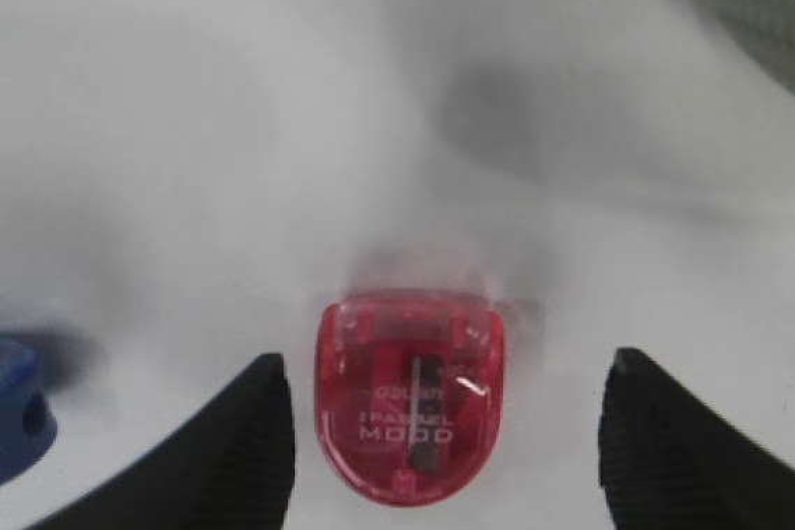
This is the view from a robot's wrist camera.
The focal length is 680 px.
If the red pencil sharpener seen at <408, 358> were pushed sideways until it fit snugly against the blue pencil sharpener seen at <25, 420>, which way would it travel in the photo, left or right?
left
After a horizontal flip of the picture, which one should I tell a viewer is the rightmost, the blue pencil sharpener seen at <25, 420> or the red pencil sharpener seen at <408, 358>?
the blue pencil sharpener
